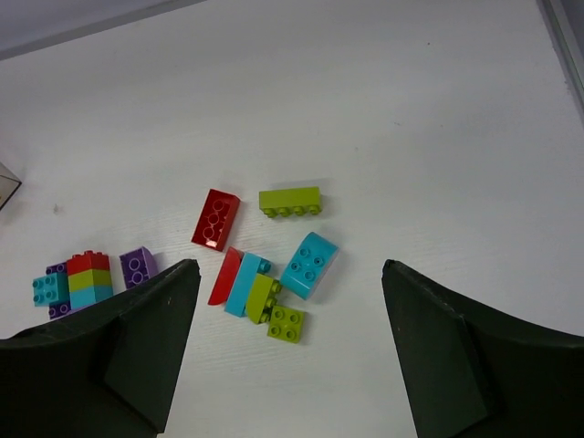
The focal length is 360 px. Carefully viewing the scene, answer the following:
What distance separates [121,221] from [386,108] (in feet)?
1.120

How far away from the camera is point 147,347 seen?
3.90 inches

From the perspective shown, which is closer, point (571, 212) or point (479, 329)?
point (479, 329)

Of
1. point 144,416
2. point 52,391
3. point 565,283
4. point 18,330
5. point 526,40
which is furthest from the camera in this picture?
point 18,330

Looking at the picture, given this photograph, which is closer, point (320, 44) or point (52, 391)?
point (52, 391)

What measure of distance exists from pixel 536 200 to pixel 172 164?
0.402 m

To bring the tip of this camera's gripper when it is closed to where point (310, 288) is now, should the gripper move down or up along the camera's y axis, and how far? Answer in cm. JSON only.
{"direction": "down", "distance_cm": 4.7}

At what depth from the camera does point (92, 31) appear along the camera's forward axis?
1.733 feet

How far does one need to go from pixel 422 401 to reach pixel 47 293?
420 millimetres

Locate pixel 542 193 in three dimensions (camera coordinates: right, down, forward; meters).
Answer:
(0.252, -0.023, 0.353)

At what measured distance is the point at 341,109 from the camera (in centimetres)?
41.4

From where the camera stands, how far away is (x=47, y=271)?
1.372ft

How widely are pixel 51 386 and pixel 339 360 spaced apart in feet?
1.082

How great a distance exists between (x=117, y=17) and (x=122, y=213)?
0.989 feet

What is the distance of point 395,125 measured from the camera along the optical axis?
397 mm

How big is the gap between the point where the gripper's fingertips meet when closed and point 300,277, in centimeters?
19.9

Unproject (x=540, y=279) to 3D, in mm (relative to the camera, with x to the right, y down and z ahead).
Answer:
(239, 59, 337)

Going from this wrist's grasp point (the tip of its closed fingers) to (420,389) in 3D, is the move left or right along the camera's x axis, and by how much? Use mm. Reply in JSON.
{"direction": "right", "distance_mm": 39}

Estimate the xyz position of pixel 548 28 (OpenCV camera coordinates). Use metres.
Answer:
(0.284, -0.206, 0.388)

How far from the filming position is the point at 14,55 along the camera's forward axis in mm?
540

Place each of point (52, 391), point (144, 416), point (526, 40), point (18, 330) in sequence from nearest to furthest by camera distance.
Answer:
point (52, 391) < point (144, 416) < point (526, 40) < point (18, 330)

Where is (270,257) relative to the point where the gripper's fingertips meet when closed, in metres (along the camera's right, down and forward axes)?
(-0.020, 0.023, 0.244)

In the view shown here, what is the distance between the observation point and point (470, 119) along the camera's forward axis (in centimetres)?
38.2

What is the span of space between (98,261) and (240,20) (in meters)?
0.351

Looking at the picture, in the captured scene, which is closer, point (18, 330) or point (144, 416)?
point (144, 416)

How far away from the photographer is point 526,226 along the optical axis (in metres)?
0.349

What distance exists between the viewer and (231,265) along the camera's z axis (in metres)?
0.367
